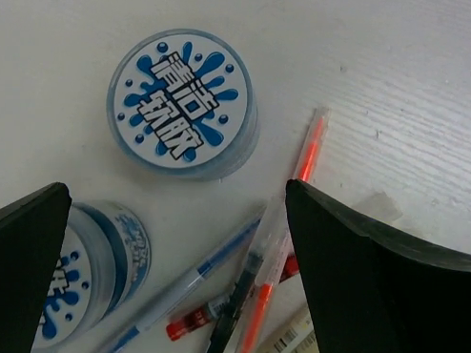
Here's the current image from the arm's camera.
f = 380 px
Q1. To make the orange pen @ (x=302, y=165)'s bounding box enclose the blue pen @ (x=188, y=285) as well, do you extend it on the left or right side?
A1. left

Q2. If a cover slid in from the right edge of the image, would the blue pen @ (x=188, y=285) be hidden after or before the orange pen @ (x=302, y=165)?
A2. after

